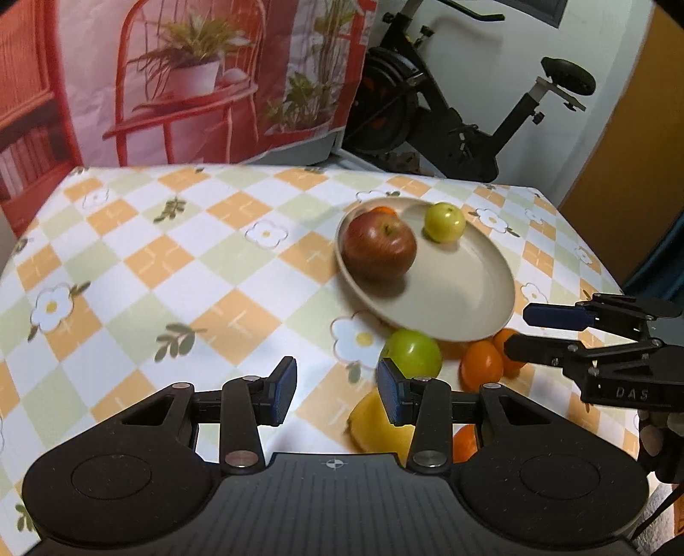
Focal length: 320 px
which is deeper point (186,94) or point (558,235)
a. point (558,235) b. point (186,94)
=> b
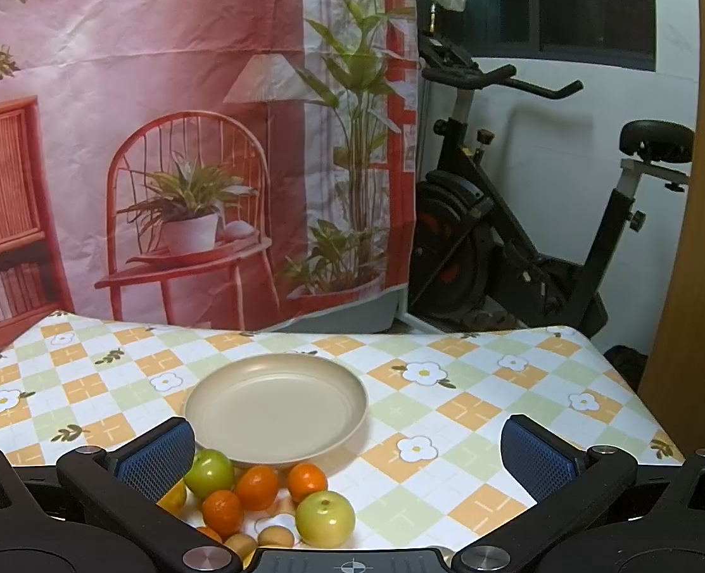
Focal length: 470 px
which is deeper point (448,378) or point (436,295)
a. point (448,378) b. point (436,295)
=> b
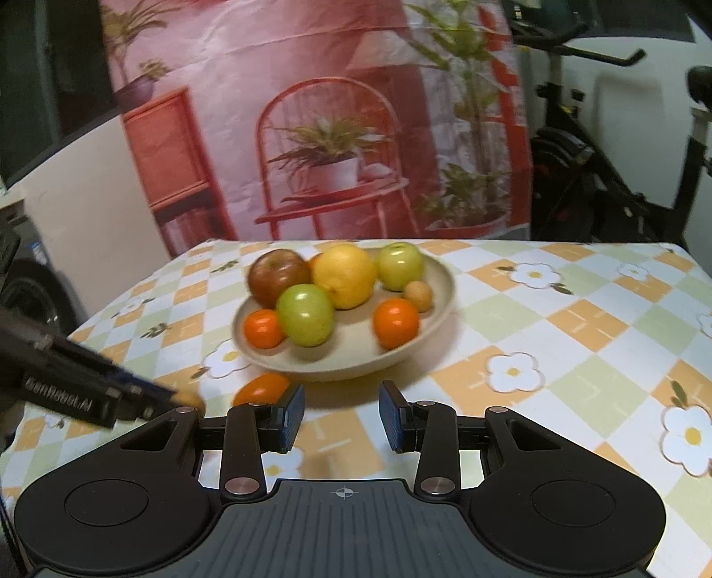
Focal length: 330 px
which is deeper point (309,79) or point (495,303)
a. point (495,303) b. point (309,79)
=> b
